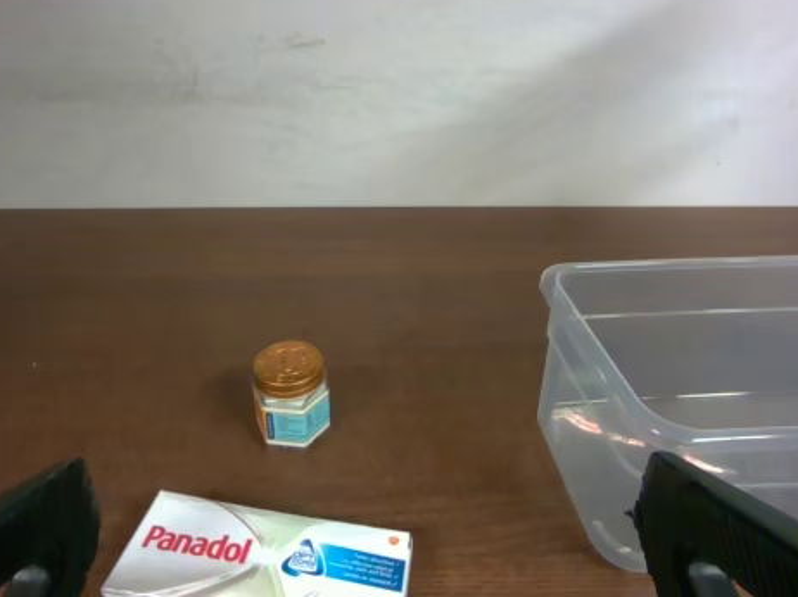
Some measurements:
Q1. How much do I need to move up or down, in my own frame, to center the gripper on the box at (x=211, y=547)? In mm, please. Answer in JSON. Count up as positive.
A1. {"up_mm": -132}

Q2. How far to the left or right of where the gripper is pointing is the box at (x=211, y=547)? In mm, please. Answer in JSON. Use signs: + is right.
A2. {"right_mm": -68}

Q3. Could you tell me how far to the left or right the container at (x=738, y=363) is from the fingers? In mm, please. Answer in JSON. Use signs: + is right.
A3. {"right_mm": 231}

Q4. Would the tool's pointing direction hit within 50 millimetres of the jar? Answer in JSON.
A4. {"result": false}

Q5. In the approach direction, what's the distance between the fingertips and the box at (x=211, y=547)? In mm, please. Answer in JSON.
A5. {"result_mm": 94}

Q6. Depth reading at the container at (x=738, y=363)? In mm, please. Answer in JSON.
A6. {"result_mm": 352}

